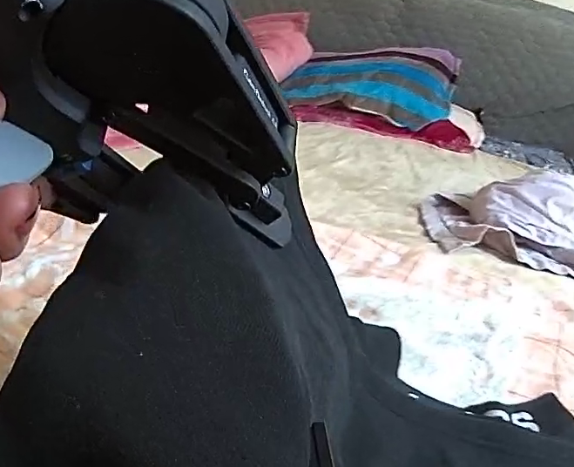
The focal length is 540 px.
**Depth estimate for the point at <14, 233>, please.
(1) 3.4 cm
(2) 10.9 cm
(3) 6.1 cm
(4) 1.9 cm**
2

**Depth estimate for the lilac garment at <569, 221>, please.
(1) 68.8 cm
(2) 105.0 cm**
1

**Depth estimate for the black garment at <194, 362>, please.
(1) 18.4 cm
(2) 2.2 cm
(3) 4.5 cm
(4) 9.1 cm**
4

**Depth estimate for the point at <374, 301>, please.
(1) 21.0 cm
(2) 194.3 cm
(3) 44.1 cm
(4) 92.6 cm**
3

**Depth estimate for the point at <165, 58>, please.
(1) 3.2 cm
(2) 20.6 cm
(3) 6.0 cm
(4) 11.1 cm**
4

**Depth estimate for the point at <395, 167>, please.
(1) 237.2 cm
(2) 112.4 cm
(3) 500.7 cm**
2

